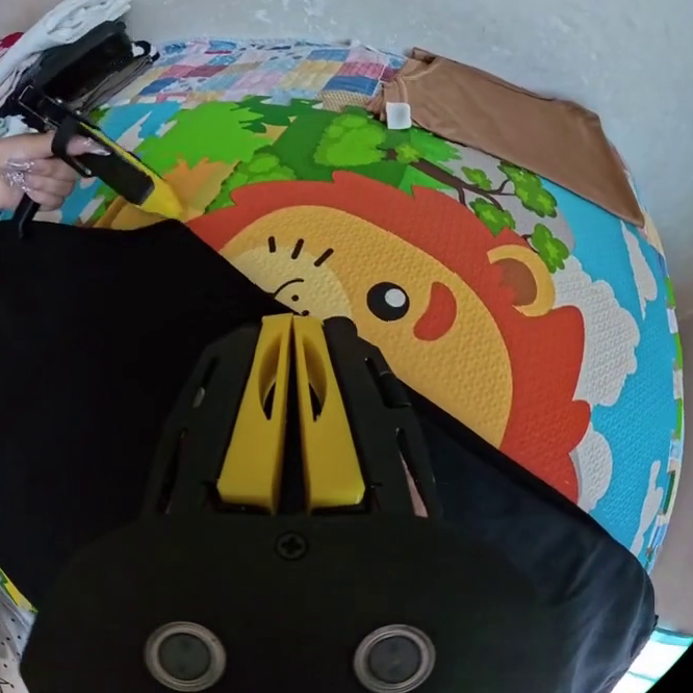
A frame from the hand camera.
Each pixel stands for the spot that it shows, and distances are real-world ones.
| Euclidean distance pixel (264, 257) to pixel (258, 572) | 0.25 meters. |
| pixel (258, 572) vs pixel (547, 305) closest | Pixel (258, 572). |
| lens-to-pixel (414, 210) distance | 0.28 meters. |
